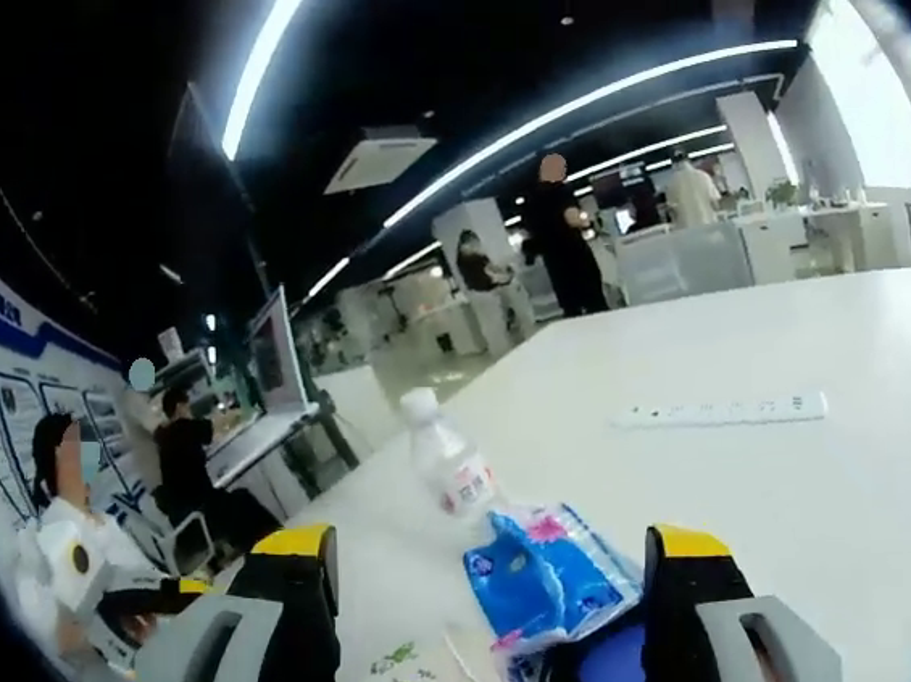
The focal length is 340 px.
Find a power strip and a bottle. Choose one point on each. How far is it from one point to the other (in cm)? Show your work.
Power strip: at (698, 418), depth ~ 35.9 cm
Bottle: at (455, 474), depth ~ 27.5 cm
Difference across the image ~ 29.0 cm
Depth difference = 35.9 - 27.5 = 8.4 cm
Straight-line distance = sqrt(difference across the image**2 + depth difference**2) = sqrt(29.0**2 + 8.4**2) = 30.2 cm
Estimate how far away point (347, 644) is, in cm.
23.4
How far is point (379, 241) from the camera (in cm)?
492.9
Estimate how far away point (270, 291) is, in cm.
65.6
